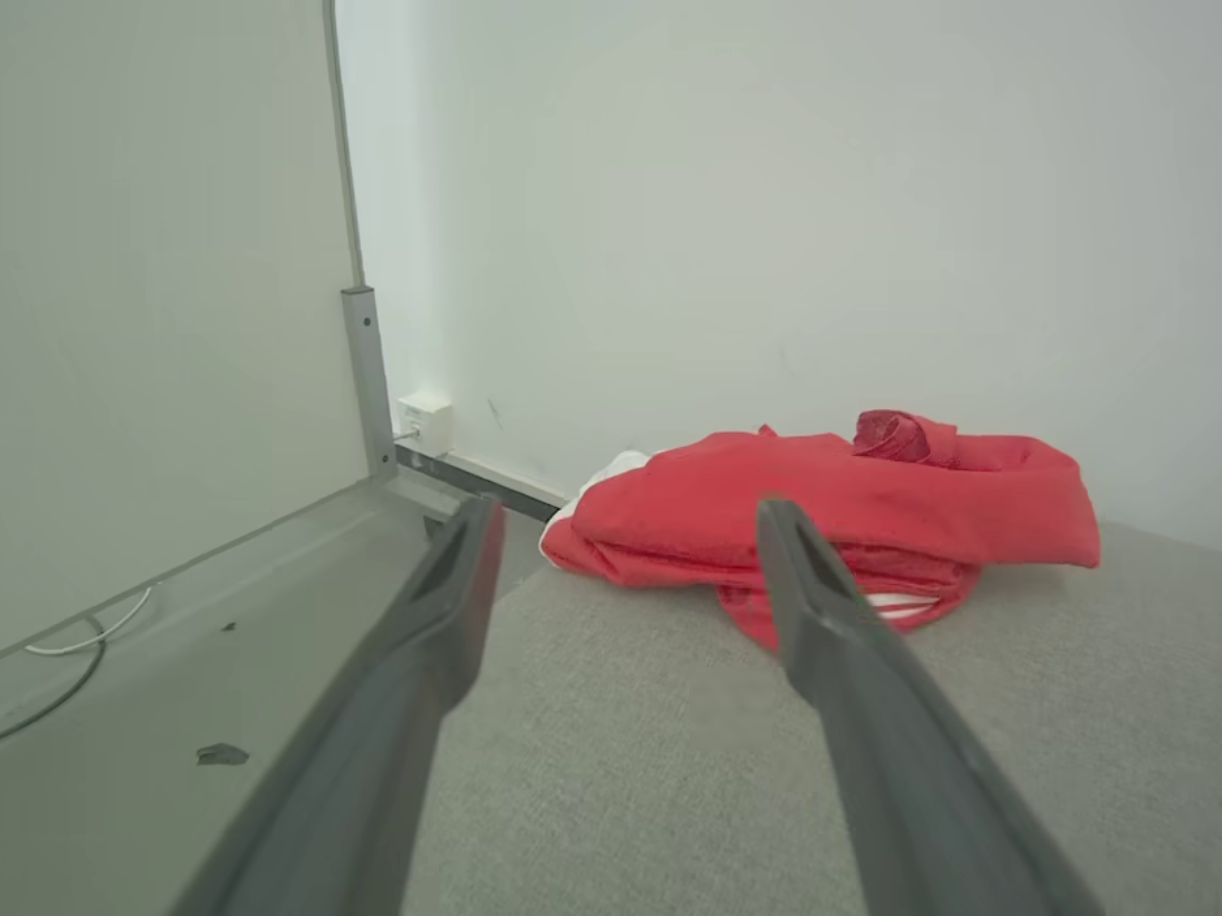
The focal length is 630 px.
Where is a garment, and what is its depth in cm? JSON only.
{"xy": [853, 507], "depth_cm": 31.6}
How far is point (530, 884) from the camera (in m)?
0.233
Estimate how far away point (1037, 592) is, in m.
0.363
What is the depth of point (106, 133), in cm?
60.2
